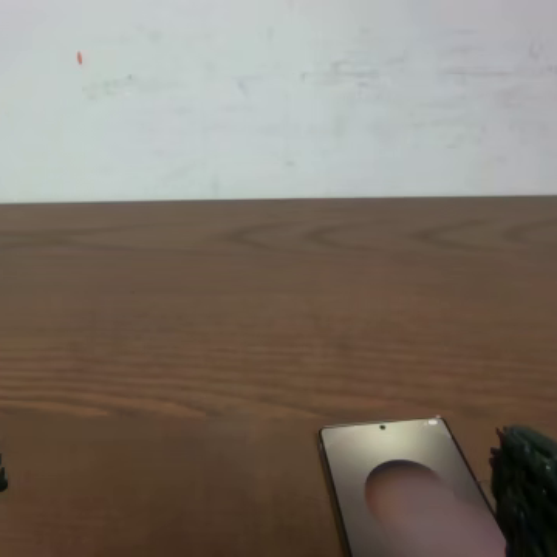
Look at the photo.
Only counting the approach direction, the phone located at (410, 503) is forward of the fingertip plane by 115 millimetres.
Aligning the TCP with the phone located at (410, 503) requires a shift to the right.
